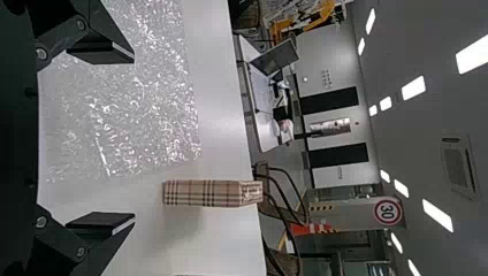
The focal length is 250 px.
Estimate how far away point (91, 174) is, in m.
0.209
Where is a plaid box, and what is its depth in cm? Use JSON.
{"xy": [210, 193], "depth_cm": 29.6}
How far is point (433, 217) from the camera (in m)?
4.807
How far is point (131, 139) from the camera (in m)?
0.245
